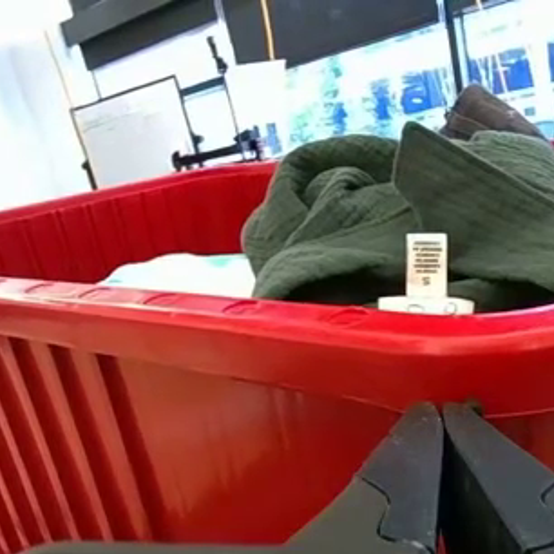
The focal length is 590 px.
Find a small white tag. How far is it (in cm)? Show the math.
Position in the image: (424, 243)
Opposite edges: (426, 234), (426, 297)
Size in pixels = 297 − 234 = 63 px
Real size ≈ 2.7 cm
Depth = focal length × real size / size in pixels = 590 × 2.7 / 63 = 25.3 cm
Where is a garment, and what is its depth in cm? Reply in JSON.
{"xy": [364, 189], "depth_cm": 32.1}
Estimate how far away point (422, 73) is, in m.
3.52
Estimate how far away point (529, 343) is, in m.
0.11
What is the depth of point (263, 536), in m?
0.18
